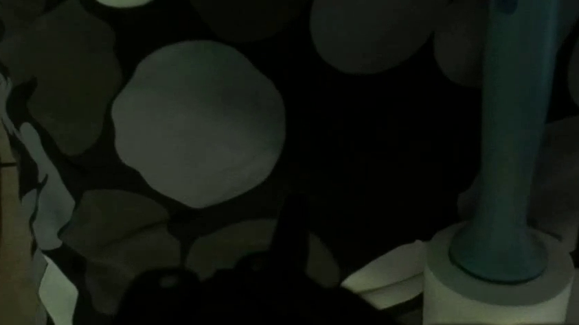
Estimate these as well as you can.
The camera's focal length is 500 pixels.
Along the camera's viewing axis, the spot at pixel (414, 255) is 9.5 in out.
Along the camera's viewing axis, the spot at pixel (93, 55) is 9.6 in out.
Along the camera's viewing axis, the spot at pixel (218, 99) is 8.7 in out.
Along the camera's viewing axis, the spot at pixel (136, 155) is 9.8 in out.
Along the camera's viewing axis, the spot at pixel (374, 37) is 7.6 in out.
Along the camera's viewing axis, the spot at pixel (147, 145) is 9.6 in out.
